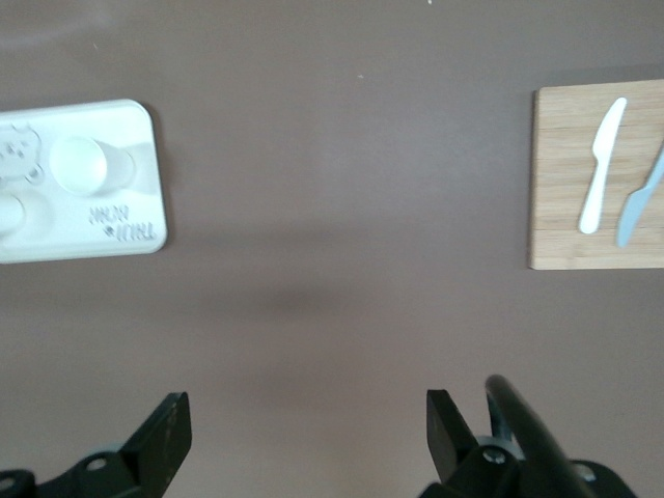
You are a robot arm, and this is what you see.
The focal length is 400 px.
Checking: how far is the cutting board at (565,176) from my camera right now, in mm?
Around 521 mm.
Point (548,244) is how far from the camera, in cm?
About 53.7 cm from the camera.
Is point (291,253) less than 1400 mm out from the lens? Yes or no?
yes
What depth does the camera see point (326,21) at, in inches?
Maybe 21.0 in.
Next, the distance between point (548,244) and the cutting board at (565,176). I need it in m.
Looks like 0.091 m.
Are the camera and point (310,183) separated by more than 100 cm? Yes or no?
no
